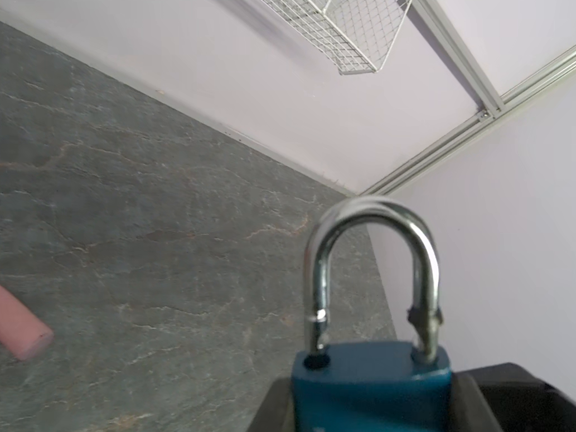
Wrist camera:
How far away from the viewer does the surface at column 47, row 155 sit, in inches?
18.3 inches

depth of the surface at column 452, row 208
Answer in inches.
31.2 inches

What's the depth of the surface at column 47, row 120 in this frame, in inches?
19.0 inches

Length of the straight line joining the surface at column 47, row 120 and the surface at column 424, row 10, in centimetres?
51.2 centimetres

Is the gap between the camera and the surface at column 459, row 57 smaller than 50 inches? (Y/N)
Y

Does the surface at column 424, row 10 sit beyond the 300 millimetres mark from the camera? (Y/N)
Y

